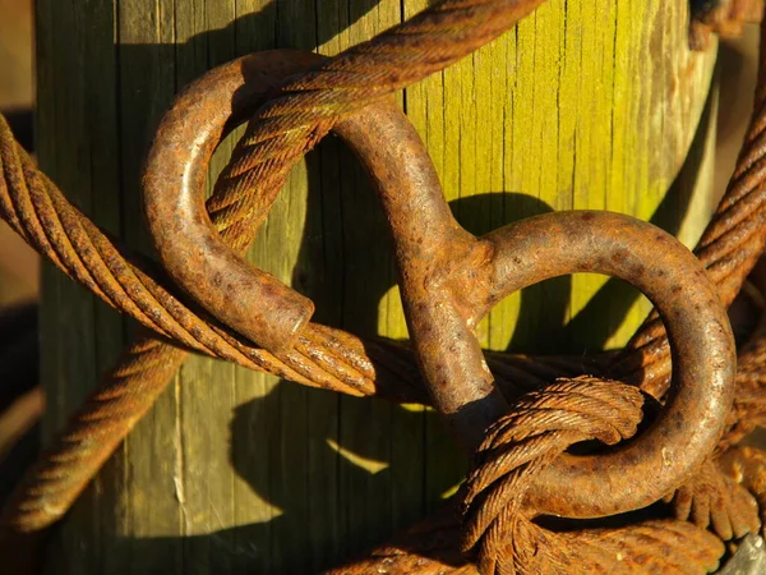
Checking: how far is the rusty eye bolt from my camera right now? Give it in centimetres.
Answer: 40.4
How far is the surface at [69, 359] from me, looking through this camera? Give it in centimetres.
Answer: 46.6
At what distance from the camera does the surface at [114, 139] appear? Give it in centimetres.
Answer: 43.6
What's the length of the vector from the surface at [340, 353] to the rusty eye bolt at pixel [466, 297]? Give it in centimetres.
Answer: 3.8
